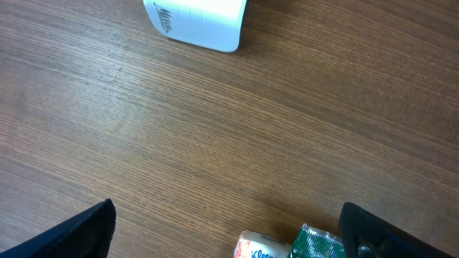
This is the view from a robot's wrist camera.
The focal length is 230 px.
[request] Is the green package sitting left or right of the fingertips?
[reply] Right
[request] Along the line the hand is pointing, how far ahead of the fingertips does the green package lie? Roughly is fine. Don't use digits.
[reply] Six centimetres
